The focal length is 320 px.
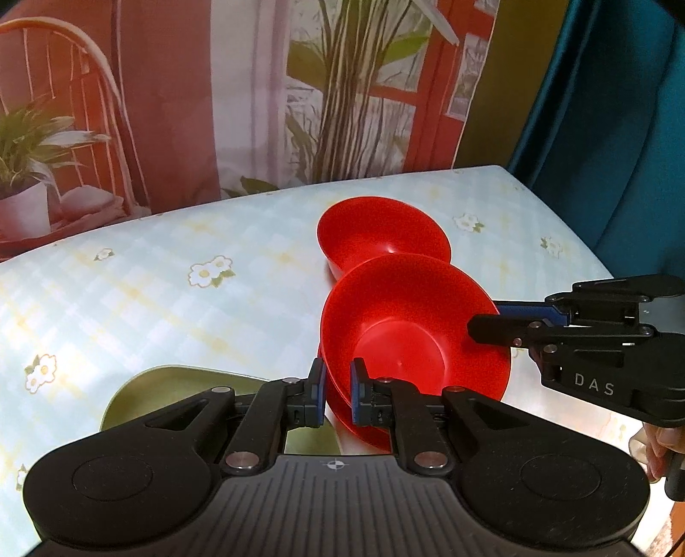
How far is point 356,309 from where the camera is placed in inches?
8.03

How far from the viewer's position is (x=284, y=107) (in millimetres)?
371

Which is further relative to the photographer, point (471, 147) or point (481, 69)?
point (471, 147)

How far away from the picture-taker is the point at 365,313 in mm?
210

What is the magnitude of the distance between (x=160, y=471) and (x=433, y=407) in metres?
0.076

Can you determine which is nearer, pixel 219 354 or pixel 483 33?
pixel 219 354

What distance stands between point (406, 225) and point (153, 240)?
27.7cm

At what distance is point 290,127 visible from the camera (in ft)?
1.302

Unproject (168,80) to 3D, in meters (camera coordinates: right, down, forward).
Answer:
(-0.200, -0.248, 0.285)

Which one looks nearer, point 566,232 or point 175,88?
point 175,88

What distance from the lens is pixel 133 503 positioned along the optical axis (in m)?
0.039

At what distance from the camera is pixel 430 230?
29.7cm

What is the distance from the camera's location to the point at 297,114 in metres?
0.382

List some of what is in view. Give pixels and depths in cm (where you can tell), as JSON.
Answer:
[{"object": "table", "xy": [171, 279], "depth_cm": 28.5}, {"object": "green plate", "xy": [171, 394]}, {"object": "teal curtain", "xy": [600, 129]}, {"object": "red bowl", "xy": [407, 343], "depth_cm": 21.5}]

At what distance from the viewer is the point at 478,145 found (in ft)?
1.706

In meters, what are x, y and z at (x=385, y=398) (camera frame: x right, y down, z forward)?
(0.017, 0.037, 0.104)

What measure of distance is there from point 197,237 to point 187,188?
144 mm

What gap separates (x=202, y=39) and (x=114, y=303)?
307 millimetres
